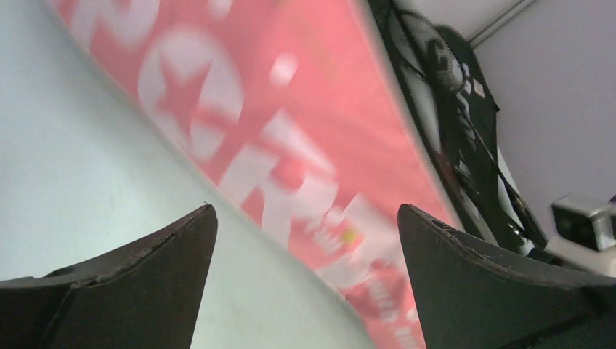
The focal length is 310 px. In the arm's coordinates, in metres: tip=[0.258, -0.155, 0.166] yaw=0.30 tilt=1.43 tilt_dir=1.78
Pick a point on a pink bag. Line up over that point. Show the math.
Pink bag: pixel (253, 75)
Where the gripper would land: (206, 273)
Gap right in the picture ≈ -0.019 m (measured parallel to the ground, though from here the point appears right of the landing spot)
Gap up in the picture ≈ 0.121 m
Picture right, in the arm's axes = (cos(yaw), sin(yaw)) = (cos(0.30), sin(0.30)) = (0.955, 0.296)
Picture up, in the arm's axes = (-sin(yaw), cos(yaw)) = (-0.296, 0.955)
Move = gap right × picture right + gap up × picture up = -0.019 × (0.955, 0.296) + 0.121 × (-0.296, 0.955) = (-0.054, 0.110) m
New position = tip + move = (0.258, -0.155) + (-0.054, 0.110) = (0.204, -0.045) m
Distance to move = √((-0.054)² + 0.110²) = 0.123 m
Already lined up (within 0.02 m)? 0.123 ≥ 0.02, so no
